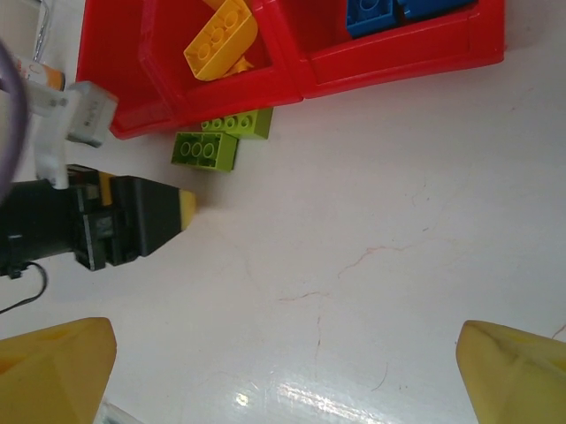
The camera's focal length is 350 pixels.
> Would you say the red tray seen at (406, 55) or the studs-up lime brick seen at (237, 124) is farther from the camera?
The studs-up lime brick.
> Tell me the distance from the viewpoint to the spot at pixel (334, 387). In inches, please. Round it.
I'd estimate 9 inches.
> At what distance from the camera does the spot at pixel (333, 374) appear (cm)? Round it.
Approximately 24 centimetres.
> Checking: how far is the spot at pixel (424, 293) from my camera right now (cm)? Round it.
I'd estimate 21 centimetres.
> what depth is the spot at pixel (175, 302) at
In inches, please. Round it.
Depth: 13 inches.
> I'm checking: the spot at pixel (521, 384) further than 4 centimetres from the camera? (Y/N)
Y.
